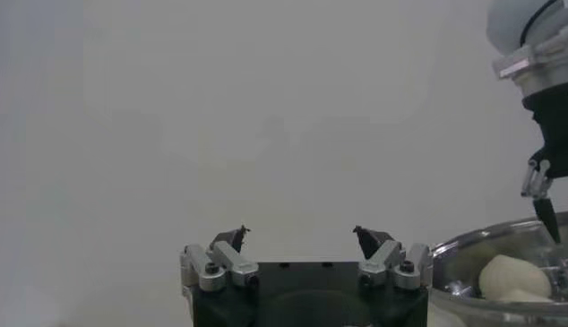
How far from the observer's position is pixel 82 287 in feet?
1.950

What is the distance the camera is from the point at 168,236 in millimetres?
598

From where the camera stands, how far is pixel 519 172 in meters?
0.614

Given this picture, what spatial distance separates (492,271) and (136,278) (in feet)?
2.031

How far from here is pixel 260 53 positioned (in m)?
0.614

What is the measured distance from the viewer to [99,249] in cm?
59.8

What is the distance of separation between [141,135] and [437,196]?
2.056 ft

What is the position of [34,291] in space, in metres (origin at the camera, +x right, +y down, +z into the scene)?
(-0.509, 0.261, 0.596)

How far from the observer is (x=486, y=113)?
24.59 inches

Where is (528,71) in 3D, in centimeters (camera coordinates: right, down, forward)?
(29.2, -11.0, 34.7)

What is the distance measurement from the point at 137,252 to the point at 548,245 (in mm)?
703

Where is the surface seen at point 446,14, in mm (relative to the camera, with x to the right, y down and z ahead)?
(351, -320, 630)

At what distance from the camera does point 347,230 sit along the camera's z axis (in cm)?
59.6

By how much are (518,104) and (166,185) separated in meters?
0.765

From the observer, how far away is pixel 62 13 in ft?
2.009

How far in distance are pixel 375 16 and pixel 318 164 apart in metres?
0.340

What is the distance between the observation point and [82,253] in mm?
598

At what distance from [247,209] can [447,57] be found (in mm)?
527
